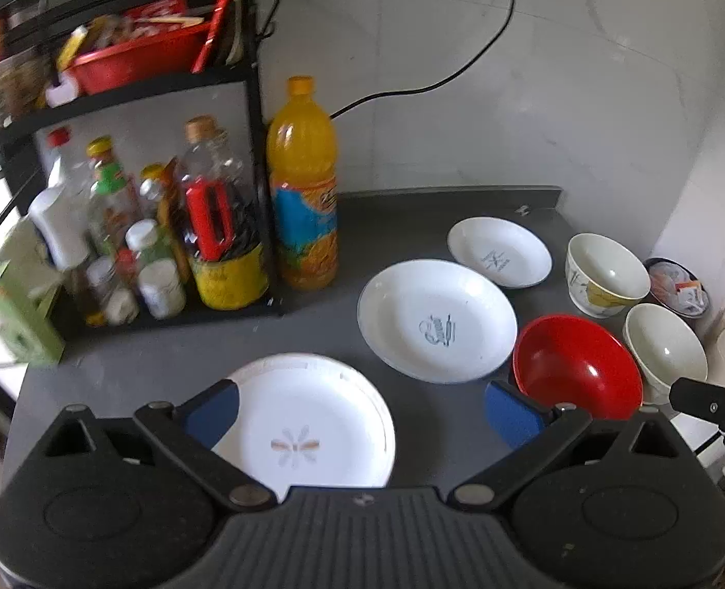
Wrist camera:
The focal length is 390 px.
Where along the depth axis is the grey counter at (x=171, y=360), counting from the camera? The distance between the lens and the grey counter at (x=171, y=360) is 45 cm.
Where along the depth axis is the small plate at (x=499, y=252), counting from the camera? The distance between the lens and the small plate at (x=499, y=252) is 62 cm.
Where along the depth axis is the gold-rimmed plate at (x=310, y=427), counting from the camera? The distance between the lens and the gold-rimmed plate at (x=310, y=427) is 39 cm.
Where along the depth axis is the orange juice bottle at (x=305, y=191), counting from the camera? The distance between the lens and the orange juice bottle at (x=305, y=191) is 42 cm.
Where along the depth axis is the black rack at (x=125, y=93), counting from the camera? The distance between the lens and the black rack at (x=125, y=93) is 28 cm.
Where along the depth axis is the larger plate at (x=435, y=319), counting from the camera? The distance between the lens and the larger plate at (x=435, y=319) is 51 cm.
